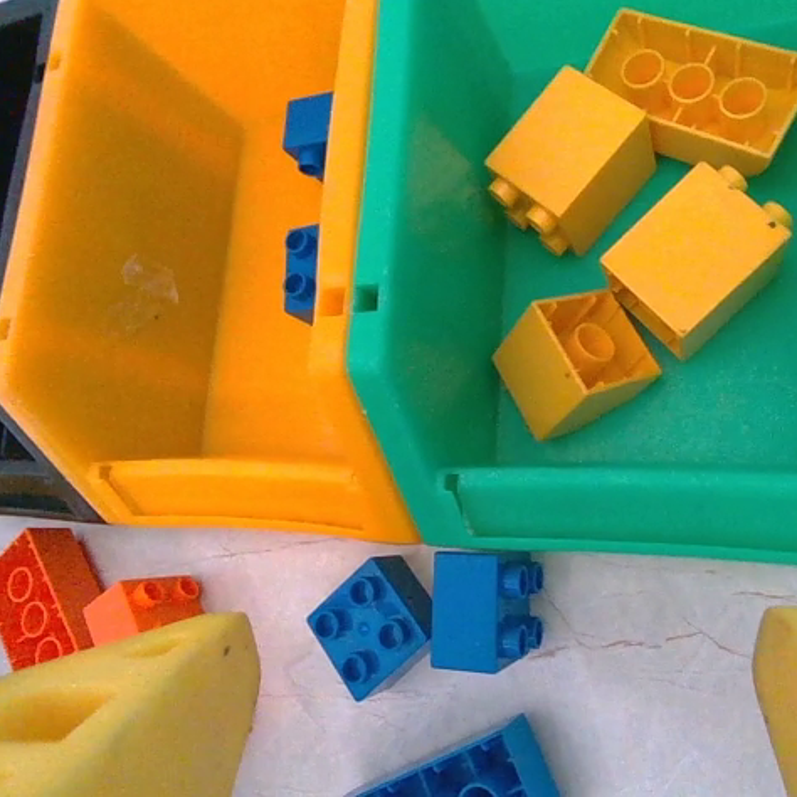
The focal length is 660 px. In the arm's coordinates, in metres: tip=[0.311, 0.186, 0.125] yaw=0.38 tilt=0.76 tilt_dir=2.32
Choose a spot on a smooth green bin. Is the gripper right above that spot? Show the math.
Smooth green bin: at (787, 444)
Spot straight below the gripper: (627, 598)
Error right in the image ≈ 0.048 m
Error up in the image ≈ 0.042 m
Image right, in the arm's axes = (cos(yaw), sin(yaw)) = (cos(0.38), sin(0.38)) = (0.929, 0.371)
Image up, in the arm's axes = (-sin(yaw), cos(yaw)) = (-0.371, 0.929)
Move = error right × image right + error up × image up = 0.048 × (0.929, 0.371) + 0.042 × (-0.371, 0.929) = (0.029, 0.057) m
Target = tip + move = (0.311, 0.186) + (0.029, 0.057) = (0.340, 0.243) m
Distance to move = √(0.029² + 0.057²) = 0.064 m
Lined up (within 0.02 m)? 0.064 ≥ 0.02, so no
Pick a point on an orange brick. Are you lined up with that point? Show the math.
Orange brick: at (140, 604)
Spot straight below the gripper: (627, 598)
Error right in the image ≈ -0.161 m
Error up in the image ≈ -0.001 m
Image right, in the arm's axes = (cos(yaw), sin(yaw)) = (cos(0.38), sin(0.38)) = (0.929, 0.371)
Image up, in the arm's axes = (-sin(yaw), cos(yaw)) = (-0.371, 0.929)
Move = error right × image right + error up × image up = -0.161 × (0.929, 0.371) + (-0.001) × (-0.371, 0.929) = (-0.149, -0.061) m
Target = tip + move = (0.311, 0.186) + (-0.149, -0.061) = (0.162, 0.125) m
Distance to move = √((-0.149)² + (-0.061)²) = 0.161 m
Lined up (within 0.02 m)? 0.161 ≥ 0.02, so no
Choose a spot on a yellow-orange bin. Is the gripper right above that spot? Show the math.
Yellow-orange bin: at (152, 364)
Spot straight below the gripper: (627, 598)
Error right in the image ≈ -0.157 m
Error up in the image ≈ 0.081 m
Image right, in the arm's axes = (cos(yaw), sin(yaw)) = (cos(0.38), sin(0.38)) = (0.929, 0.371)
Image up, in the arm's axes = (-sin(yaw), cos(yaw)) = (-0.371, 0.929)
Move = error right × image right + error up × image up = -0.157 × (0.929, 0.371) + 0.081 × (-0.371, 0.929) = (-0.176, 0.017) m
Target = tip + move = (0.311, 0.186) + (-0.176, 0.017) = (0.135, 0.203) m
Distance to move = √((-0.176)² + 0.017²) = 0.177 m
Lined up (within 0.02 m)? 0.177 ≥ 0.02, so no
